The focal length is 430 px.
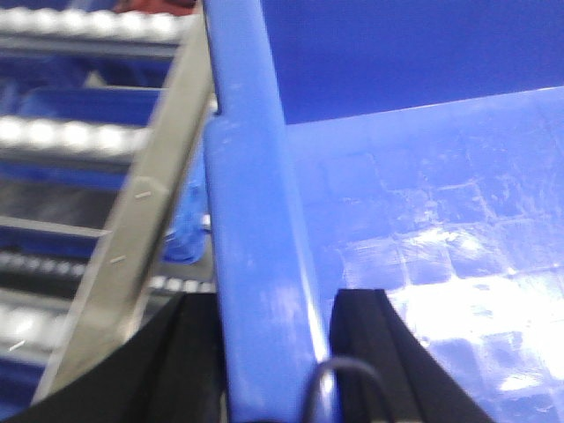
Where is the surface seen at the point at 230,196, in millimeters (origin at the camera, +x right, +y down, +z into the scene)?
(-10, 1, 106)

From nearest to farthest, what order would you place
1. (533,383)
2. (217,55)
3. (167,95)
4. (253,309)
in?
(253,309), (217,55), (533,383), (167,95)

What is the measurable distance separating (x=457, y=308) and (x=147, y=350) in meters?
0.230

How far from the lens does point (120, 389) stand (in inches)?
2.82

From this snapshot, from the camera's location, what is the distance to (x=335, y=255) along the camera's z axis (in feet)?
0.898

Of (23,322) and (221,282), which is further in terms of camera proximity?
(23,322)

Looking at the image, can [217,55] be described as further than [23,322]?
No

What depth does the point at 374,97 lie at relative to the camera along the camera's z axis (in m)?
0.295

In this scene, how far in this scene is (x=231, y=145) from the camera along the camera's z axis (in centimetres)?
11.1

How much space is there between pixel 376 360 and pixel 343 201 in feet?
0.693

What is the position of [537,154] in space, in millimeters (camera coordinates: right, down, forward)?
(179, -27, 296)

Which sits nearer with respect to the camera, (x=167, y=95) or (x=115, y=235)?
(x=115, y=235)

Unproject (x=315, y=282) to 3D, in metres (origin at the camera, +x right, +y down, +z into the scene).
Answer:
(0.010, 0.020, 0.098)

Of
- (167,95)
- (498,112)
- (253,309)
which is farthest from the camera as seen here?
(167,95)

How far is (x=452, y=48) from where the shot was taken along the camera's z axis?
10.23 inches

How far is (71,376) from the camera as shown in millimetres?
268

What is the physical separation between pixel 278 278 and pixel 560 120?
0.900 ft

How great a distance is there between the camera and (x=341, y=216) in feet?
0.933

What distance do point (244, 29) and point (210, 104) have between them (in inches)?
12.82

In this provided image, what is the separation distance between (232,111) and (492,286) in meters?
0.235

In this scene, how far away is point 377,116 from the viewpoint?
30.8 cm

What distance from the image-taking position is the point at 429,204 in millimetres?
284

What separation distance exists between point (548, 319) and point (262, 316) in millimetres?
241
